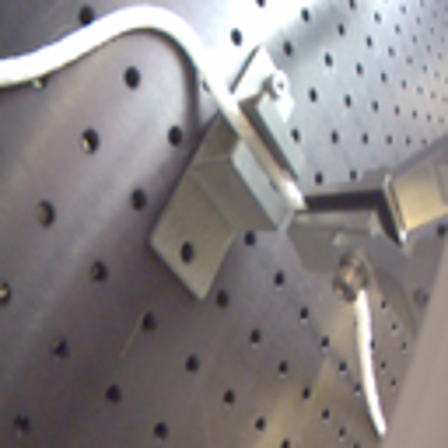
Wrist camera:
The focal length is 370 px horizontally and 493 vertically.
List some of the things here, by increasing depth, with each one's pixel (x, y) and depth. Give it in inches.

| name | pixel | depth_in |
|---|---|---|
| white cable | [15, 71] | 3.9 |
| metal angle bracket | [225, 190] | 5.5 |

